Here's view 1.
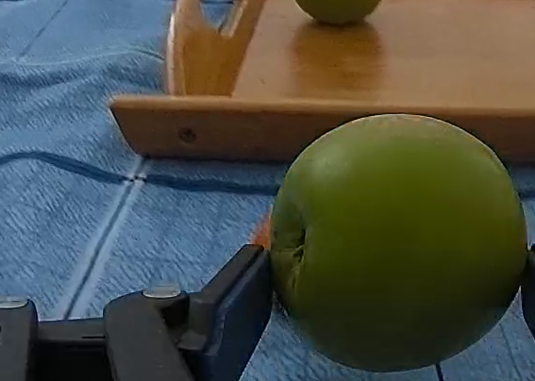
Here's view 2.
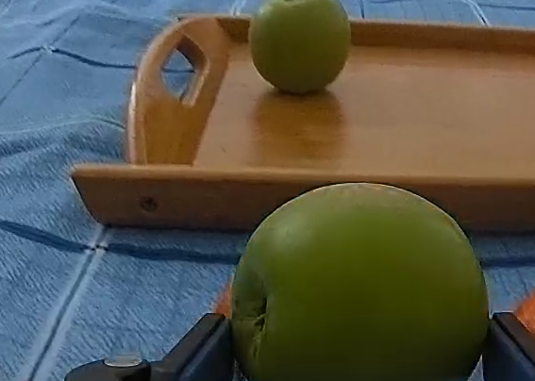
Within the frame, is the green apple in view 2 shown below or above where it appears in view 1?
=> below
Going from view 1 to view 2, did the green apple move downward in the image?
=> yes
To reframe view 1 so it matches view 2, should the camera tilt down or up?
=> up
